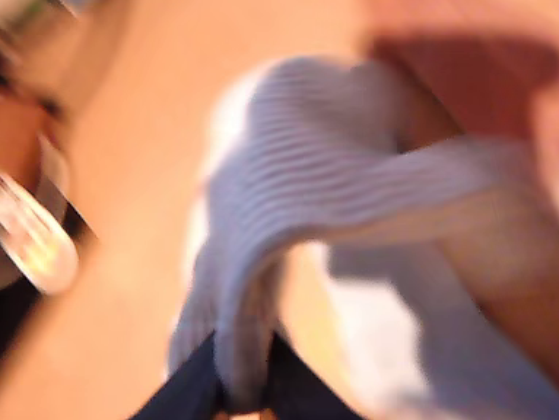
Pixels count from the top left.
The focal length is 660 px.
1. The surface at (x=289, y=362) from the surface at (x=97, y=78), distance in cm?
40.2 cm
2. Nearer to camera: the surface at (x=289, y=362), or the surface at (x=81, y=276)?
The surface at (x=289, y=362)
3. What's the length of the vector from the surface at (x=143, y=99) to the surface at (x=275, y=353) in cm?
36.6 cm
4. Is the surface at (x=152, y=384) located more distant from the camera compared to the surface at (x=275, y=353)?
Yes
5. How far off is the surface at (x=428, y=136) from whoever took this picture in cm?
38.1 cm
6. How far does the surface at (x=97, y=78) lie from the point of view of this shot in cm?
47.3 cm
